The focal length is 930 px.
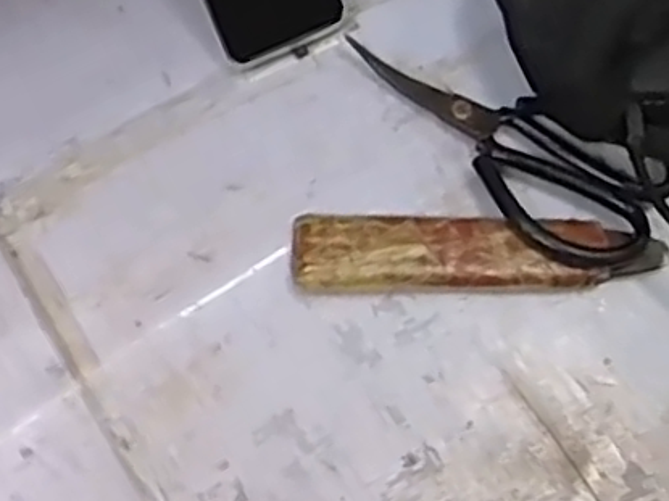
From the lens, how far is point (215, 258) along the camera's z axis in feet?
1.609

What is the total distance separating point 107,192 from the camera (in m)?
0.501

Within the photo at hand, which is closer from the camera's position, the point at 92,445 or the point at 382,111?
the point at 92,445

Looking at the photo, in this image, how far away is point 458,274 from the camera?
47.1cm

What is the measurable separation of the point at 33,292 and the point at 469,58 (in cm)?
27.0

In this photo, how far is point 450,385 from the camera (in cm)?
47.0

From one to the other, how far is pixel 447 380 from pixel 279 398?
0.278ft

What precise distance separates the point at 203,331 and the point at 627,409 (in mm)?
216

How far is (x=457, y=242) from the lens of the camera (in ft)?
1.568

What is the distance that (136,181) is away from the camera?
19.81 inches

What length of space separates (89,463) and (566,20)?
1.056 ft

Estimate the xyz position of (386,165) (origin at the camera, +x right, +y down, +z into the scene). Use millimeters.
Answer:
(28, -47, 511)

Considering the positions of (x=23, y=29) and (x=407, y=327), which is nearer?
(x=407, y=327)

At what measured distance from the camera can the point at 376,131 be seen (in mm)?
513

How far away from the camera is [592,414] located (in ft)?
1.535

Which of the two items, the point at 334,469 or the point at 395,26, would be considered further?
the point at 395,26

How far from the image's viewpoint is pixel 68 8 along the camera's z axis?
53.9cm

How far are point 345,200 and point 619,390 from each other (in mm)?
171

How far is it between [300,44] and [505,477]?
0.851 feet

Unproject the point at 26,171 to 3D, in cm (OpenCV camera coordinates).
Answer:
(-17.0, -4.4, 50.3)

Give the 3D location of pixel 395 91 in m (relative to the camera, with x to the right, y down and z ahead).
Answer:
(0.034, -0.088, 0.513)
